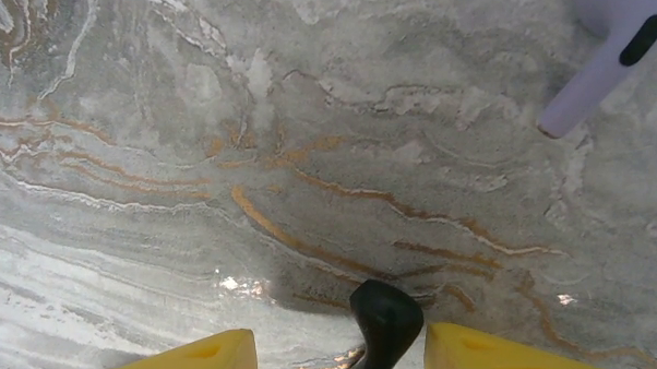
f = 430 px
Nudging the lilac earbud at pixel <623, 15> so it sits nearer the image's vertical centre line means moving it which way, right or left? left
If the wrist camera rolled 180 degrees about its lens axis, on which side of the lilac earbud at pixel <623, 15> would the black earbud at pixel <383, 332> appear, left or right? right
